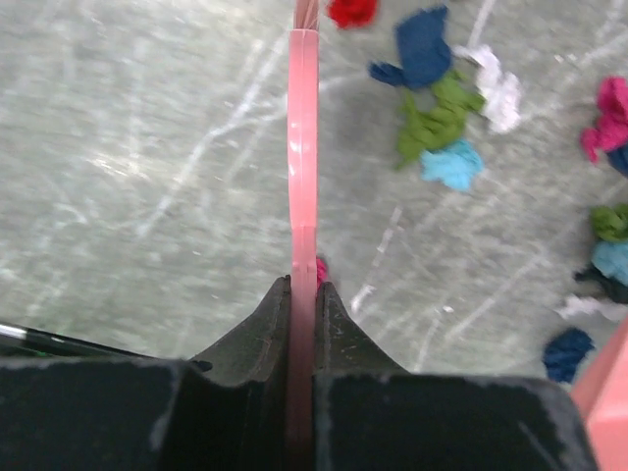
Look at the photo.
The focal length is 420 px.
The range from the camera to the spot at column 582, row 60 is 31.7 cm.
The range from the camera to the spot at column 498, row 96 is 29.9 cm.
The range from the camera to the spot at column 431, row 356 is 41.5 cm.
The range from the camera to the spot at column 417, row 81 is 30.0 cm.
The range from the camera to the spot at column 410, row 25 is 29.1 cm.
